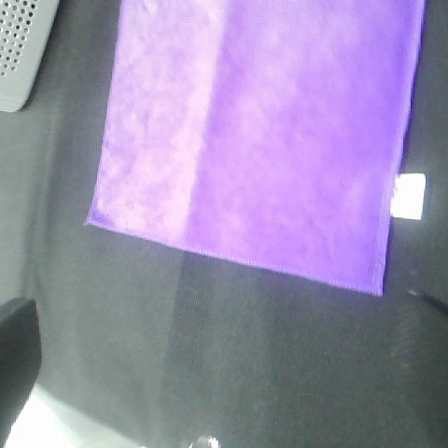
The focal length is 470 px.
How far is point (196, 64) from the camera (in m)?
0.378
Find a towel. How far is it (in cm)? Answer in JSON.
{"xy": [258, 117], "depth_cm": 34.1}
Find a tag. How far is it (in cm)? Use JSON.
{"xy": [410, 186], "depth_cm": 27.2}
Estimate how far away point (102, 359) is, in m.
0.461
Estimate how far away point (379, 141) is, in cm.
28.4
